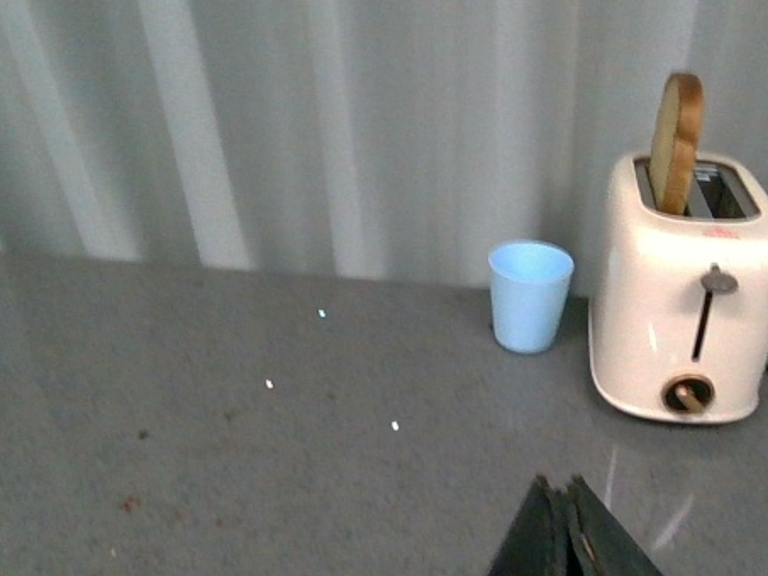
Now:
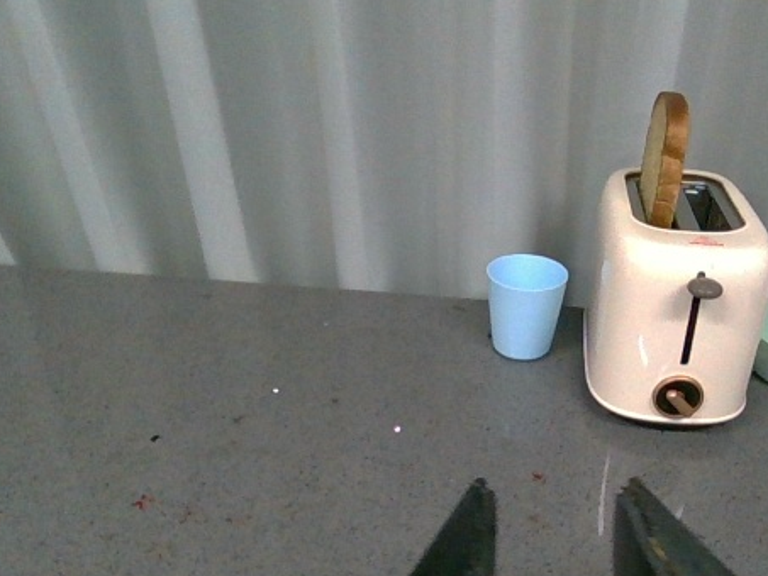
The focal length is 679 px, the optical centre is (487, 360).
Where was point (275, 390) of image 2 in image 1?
[269, 384]
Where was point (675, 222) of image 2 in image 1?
[687, 210]
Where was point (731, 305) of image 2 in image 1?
[745, 299]
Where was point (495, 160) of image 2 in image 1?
[498, 143]
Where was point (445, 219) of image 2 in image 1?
[445, 205]
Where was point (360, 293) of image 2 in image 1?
[357, 282]
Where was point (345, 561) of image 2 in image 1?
[340, 568]
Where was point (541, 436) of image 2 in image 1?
[545, 434]
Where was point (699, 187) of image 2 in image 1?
[711, 173]
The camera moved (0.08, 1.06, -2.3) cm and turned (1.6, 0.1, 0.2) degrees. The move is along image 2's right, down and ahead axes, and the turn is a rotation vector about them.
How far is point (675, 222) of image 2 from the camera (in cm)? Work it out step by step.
Match in image 1: (687, 210)
Lens distortion: small
With the camera's turn undone = (687, 210) rotated by (-1.6, -0.1, -0.2) degrees = (684, 229)
Parallax in x = 684 − 675 = 9 px, too small to triangulate
Depth by eye ≈ 55.8 cm
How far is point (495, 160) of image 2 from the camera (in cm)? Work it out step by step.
Match in image 1: (498, 143)
Lens distortion: small
With the camera's turn undone = (498, 143) rotated by (-1.6, -0.1, -0.2) degrees = (496, 164)
Parallax in y = 164 − 160 = 4 px, too small to triangulate
Depth by eye ≈ 67.7 cm
